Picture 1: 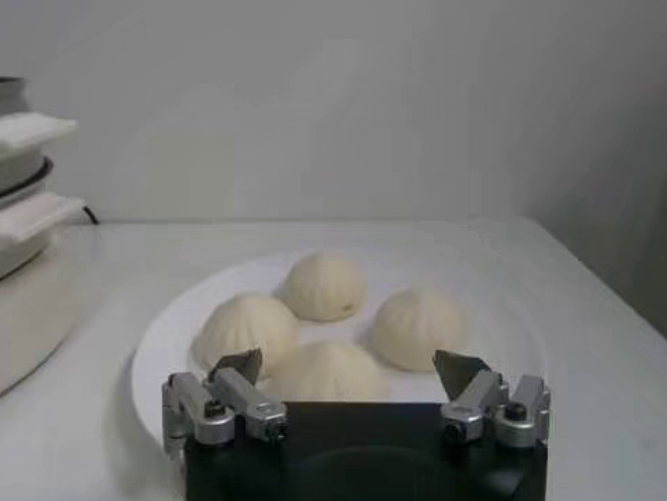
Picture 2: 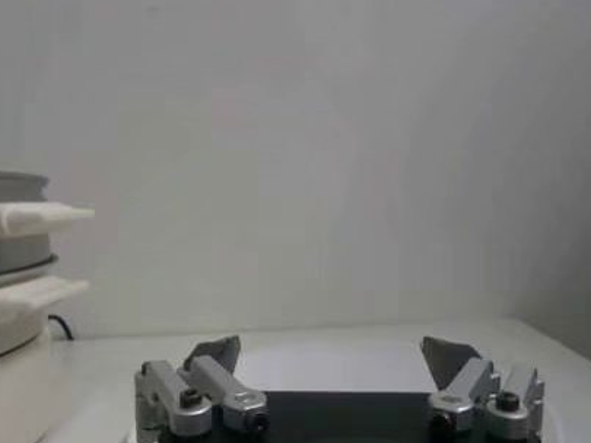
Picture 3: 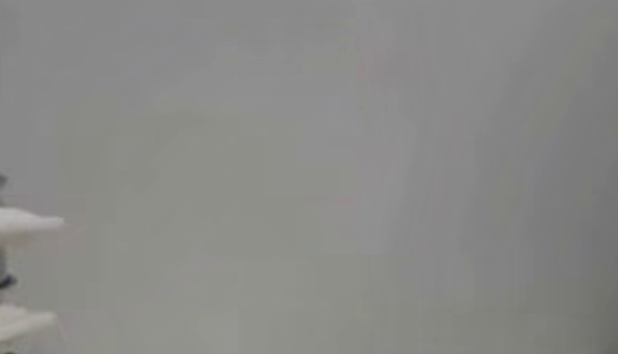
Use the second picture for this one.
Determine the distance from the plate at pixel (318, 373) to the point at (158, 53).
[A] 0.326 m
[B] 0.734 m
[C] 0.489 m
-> C
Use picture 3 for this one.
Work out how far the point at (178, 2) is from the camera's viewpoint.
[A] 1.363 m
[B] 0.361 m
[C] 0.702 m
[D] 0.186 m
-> C
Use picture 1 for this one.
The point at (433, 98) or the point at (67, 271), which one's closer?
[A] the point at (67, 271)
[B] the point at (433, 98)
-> A
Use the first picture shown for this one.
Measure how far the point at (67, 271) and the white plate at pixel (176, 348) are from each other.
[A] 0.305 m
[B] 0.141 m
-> B
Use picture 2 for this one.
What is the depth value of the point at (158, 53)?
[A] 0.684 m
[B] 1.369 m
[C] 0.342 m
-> A
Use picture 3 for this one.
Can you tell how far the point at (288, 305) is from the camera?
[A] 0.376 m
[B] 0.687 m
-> B
